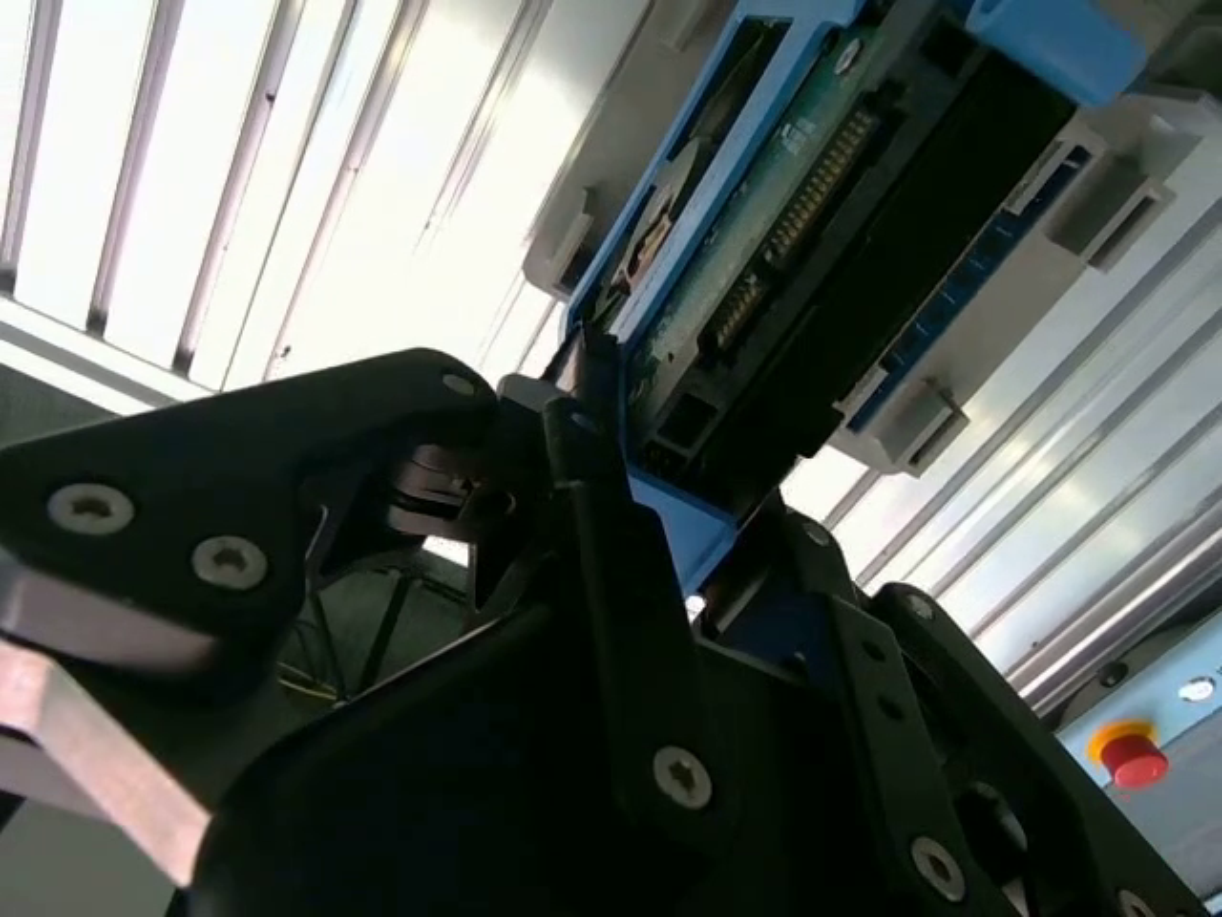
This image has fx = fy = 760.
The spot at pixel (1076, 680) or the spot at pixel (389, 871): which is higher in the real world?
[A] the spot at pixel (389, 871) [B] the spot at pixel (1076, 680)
[A] the spot at pixel (389, 871)
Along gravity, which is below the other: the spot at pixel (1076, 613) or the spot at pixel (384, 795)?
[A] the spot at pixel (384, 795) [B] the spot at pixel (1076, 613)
[B] the spot at pixel (1076, 613)
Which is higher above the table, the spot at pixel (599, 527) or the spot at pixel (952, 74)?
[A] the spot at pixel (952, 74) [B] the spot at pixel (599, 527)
[B] the spot at pixel (599, 527)
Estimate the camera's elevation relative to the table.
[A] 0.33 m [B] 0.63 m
[A] 0.33 m
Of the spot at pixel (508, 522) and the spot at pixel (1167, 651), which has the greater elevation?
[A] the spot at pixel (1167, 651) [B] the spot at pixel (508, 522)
[B] the spot at pixel (508, 522)
